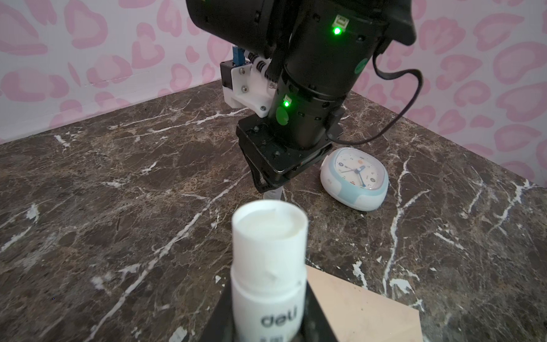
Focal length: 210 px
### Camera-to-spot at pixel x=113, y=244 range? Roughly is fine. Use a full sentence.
Measured from the camera, the spot at pixel x=113, y=244 is 0.23 m away.

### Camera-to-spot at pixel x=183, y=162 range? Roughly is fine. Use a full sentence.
Measured from the camera, the spot at pixel x=183, y=162 is 0.33 m away.

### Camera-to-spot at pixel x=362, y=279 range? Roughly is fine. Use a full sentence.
Measured from the camera, the spot at pixel x=362, y=279 is 0.25 m away.

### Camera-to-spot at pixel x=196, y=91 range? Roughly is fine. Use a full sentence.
Measured from the camera, the spot at pixel x=196, y=91 is 0.48 m away.

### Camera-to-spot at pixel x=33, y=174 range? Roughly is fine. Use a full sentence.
Measured from the camera, the spot at pixel x=33, y=174 is 0.27 m away.

